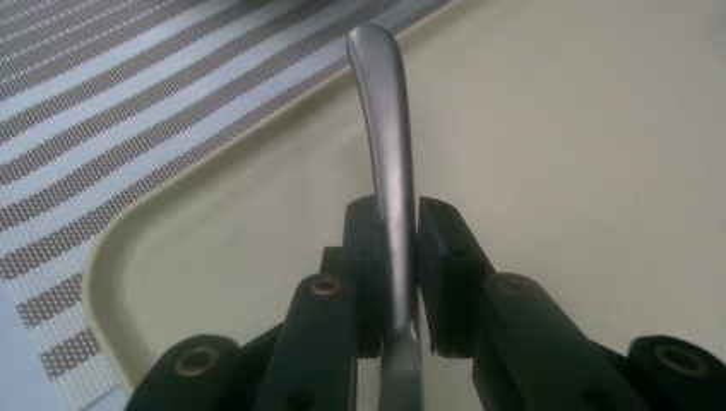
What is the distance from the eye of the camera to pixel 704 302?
158 mm

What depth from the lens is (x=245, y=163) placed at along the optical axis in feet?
0.548

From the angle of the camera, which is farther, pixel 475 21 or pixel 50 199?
pixel 475 21

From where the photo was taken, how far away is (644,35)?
0.682 ft

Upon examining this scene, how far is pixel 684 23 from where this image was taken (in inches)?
8.37

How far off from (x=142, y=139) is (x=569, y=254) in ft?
0.663

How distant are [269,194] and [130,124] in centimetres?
7.9

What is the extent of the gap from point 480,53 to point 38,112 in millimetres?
222

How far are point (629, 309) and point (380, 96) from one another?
14.1 centimetres

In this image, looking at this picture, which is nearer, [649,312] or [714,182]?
[649,312]

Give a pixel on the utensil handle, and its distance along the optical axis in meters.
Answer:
[387, 146], 0.097 meters

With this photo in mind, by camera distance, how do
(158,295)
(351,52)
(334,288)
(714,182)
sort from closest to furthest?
(334,288) < (351,52) < (158,295) < (714,182)

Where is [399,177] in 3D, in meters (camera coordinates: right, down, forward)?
(0.009, -0.007, 0.095)

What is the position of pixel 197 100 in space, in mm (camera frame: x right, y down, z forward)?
(-82, -52, 184)

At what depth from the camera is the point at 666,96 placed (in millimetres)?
194

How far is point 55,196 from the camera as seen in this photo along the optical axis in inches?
6.45

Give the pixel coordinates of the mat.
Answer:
(103, 110)

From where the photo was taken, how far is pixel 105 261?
14.6 centimetres

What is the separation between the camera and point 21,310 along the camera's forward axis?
14.6 centimetres
